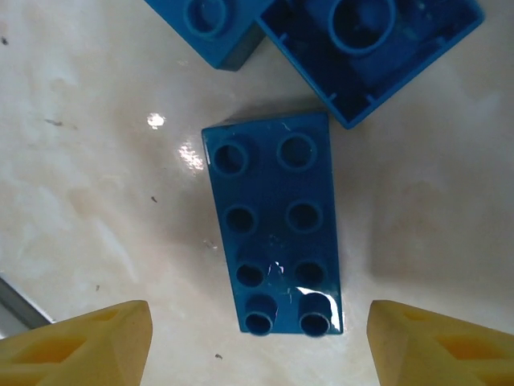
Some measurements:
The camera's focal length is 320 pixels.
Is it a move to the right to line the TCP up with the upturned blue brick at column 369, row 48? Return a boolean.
True
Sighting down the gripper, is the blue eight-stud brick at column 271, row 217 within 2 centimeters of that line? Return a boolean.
False
